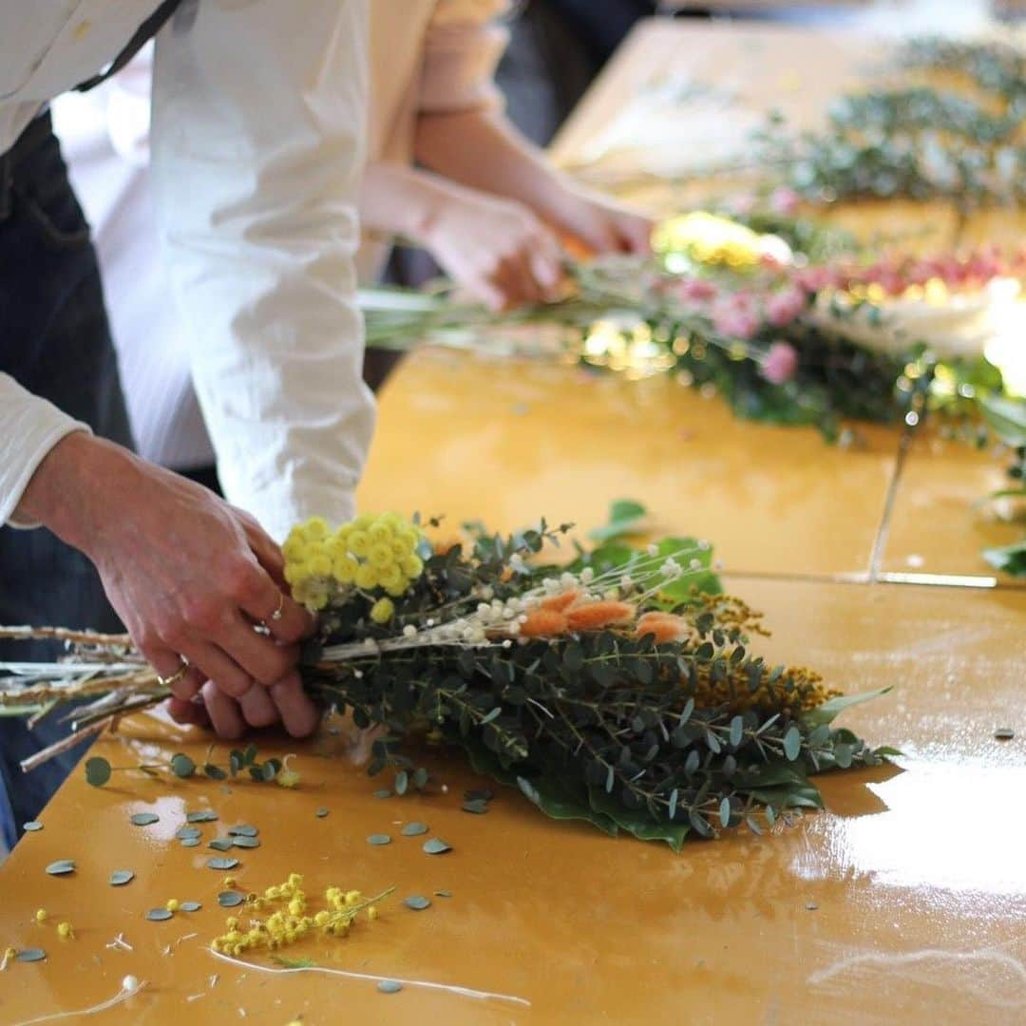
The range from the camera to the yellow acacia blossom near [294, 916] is 1.03 metres.
